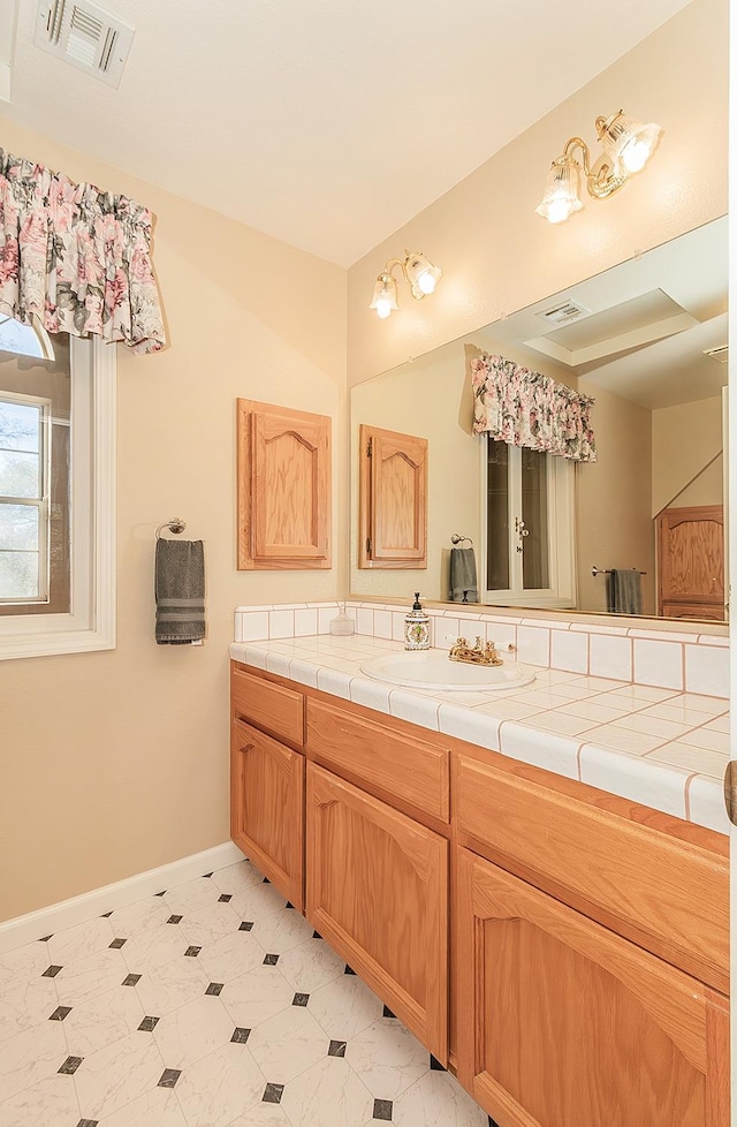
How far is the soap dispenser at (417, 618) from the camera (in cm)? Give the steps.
Endpoints: (417, 592), (417, 650)
True span ≈ 20.3 cm
Span in pixels = 650 - 592 = 58 px
Focal length ≈ 560 px
Distance from the camera = focal length * true span / span in pixels = 560 * 20.3 / 58 = 196.0 cm
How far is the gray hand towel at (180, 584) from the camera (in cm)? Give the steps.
Endpoints: (179, 538), (180, 645)
True span ≈ 36.3 cm
Span in pixels = sqrt((180 - 179)^2 + (645 - 538)^2) = 107 px
Distance from the camera = focal length * true span / span in pixels = 560 * 36.3 / 107 = 190.0 cm
